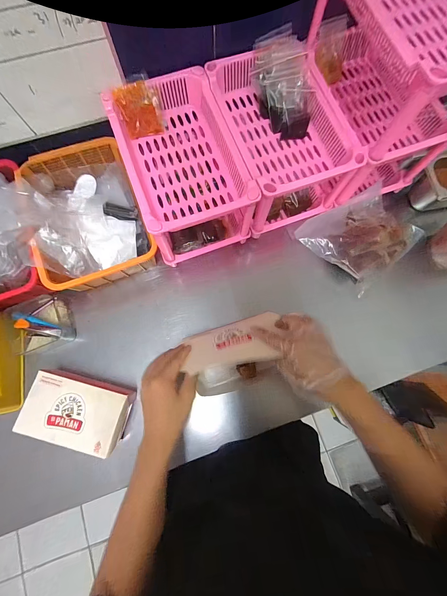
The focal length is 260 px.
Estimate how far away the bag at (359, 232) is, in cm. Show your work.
Opposite edges: (309, 250), (380, 183)
Actual span ≈ 22.0 cm
Span in the image = √((380 - 309)² + (250 - 183)²) = 98 px
Distance from the camera = focal length × actual span / span in the image = 260 × 22.0 / 98 = 58.4 cm
